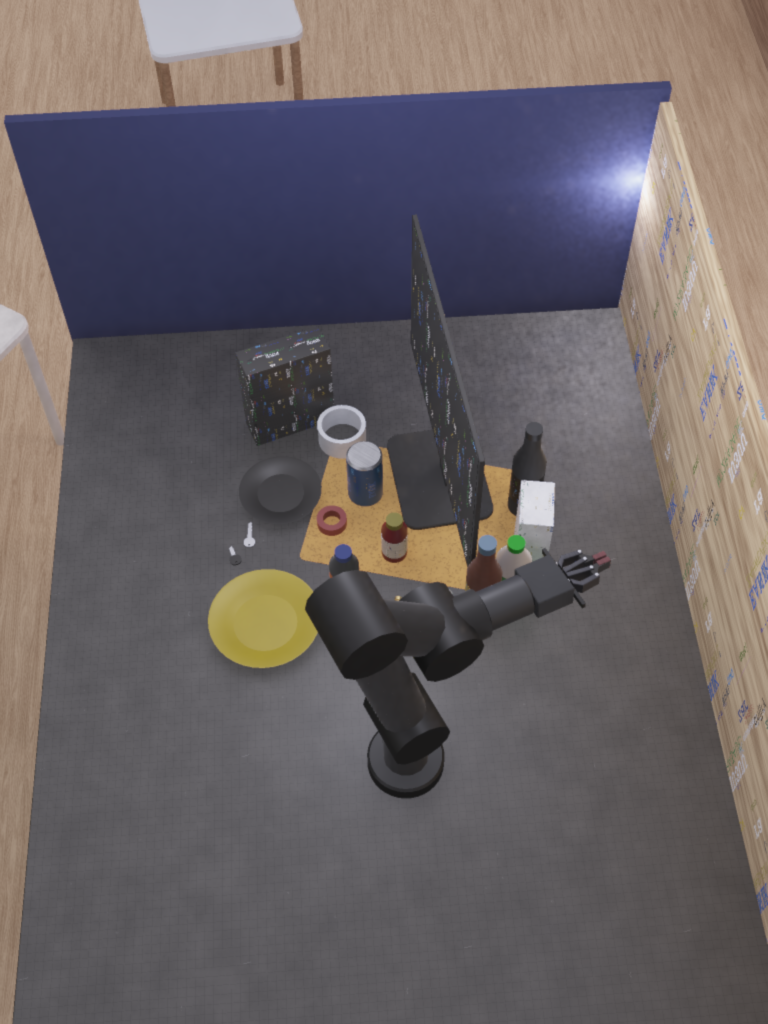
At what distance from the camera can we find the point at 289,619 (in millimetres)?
2261

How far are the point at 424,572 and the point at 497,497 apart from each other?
0.705 ft

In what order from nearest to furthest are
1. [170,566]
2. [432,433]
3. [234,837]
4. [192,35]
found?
[234,837], [170,566], [432,433], [192,35]

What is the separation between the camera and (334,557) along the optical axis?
2.201 meters

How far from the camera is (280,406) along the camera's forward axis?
2.413m

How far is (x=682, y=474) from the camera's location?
7.429ft

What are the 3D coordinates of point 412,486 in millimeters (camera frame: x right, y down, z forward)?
(53, -48, 2410)

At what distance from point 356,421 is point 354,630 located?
94.1cm

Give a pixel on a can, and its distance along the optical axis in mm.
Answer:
(364, 473), 2305 mm

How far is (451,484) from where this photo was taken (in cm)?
225.9

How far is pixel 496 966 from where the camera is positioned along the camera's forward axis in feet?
6.329

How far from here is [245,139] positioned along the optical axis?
2.280 m

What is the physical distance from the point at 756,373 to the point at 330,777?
1998mm

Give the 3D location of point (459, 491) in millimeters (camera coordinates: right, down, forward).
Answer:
(128, -35, 2180)

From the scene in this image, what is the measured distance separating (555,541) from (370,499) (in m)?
0.348

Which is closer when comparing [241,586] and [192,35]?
[241,586]

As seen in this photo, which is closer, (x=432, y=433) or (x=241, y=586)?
(x=241, y=586)

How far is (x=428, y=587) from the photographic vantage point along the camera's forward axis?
180.1 cm
